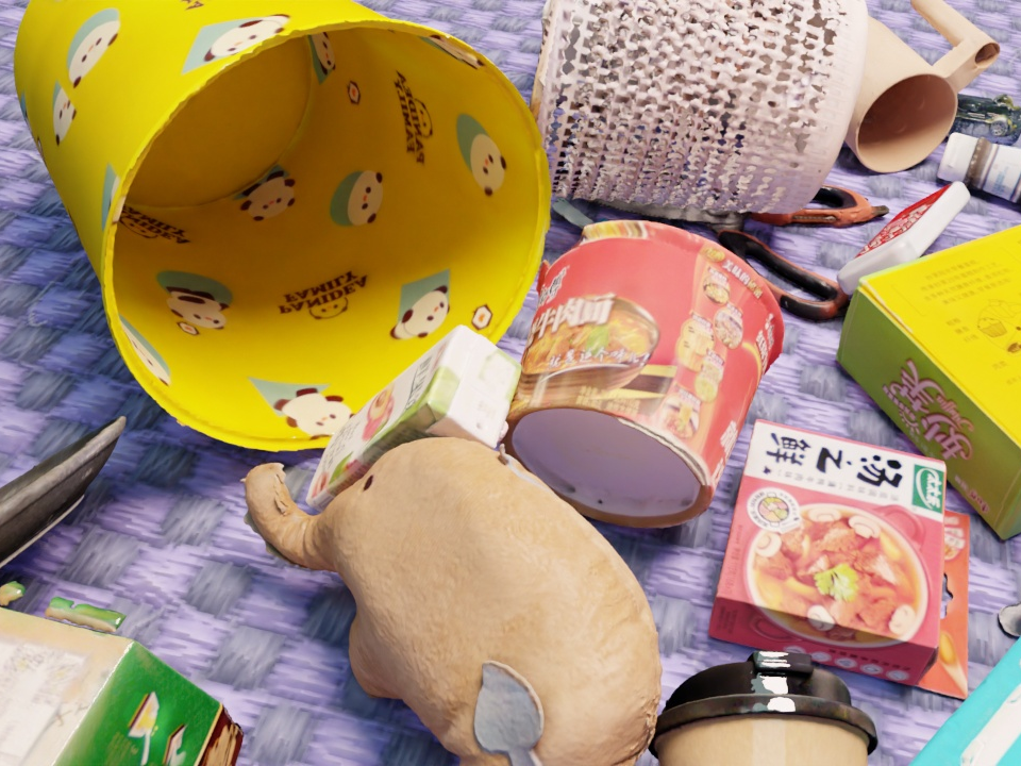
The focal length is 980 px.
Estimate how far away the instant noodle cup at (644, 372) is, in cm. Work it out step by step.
Opposite edges: (706, 239), (578, 511)
Physical size ≈ 15.5 cm
Size in pixels = √((706 − 578)² + (511 − 239)²) = 301 px
Distance = focal length × physical size ÷ size in pixels = 980 × 15.5 ÷ 301 = 50.5 cm
